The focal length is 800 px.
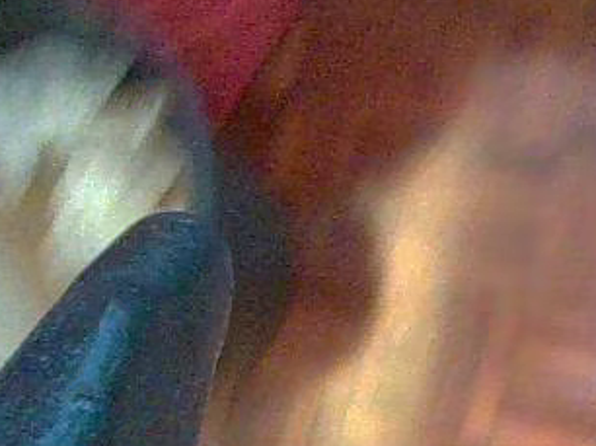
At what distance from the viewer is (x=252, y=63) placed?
70.5cm

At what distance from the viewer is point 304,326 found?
0.703m

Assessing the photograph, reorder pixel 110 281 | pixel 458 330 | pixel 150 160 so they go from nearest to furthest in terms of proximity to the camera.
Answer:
1. pixel 110 281
2. pixel 150 160
3. pixel 458 330

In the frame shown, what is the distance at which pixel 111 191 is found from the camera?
56.4 cm

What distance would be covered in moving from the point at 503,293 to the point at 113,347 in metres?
0.618

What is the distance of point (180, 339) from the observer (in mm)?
83

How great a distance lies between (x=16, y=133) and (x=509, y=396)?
0.424 meters

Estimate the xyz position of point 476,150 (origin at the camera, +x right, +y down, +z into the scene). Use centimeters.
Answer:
(15.8, -6.4, 68.7)

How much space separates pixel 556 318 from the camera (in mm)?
640

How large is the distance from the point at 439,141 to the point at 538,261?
14.0cm

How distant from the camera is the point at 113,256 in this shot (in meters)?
0.088

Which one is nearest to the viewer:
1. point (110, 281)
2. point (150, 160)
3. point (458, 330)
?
point (110, 281)

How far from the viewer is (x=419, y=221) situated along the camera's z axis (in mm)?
690

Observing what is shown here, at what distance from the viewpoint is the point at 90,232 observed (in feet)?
1.869

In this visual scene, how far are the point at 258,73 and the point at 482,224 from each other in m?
0.256

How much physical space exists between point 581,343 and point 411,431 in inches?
6.31

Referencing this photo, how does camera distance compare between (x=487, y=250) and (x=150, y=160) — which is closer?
(x=150, y=160)

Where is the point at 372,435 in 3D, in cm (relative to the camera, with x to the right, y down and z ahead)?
(6.4, 18.0, 67.1)

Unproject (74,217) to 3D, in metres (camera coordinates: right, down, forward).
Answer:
(-0.150, -0.004, 0.574)

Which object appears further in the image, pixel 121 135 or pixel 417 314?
pixel 417 314

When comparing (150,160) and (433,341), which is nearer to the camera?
(150,160)

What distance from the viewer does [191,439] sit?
8.9cm

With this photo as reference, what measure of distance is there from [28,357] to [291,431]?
25.31 inches
